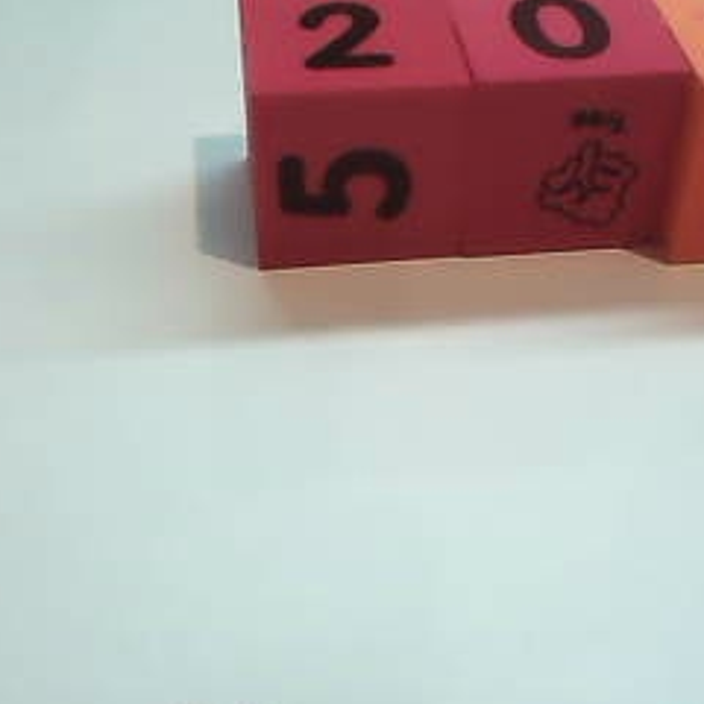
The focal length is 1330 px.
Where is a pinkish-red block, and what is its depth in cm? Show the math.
Location: (359, 83)
Edges: (250, 129), (464, 115)
Size in the image = sqrt((464 - 250)**2 + (129 - 115)**2) = 214 px
Real size ~ 4.9 cm
Depth = focal length * real size / size in the image = 1330 * 4.9 / 214 = 30.5 cm
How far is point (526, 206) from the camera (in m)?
0.320
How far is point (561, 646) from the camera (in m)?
0.239
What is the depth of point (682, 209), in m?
0.317
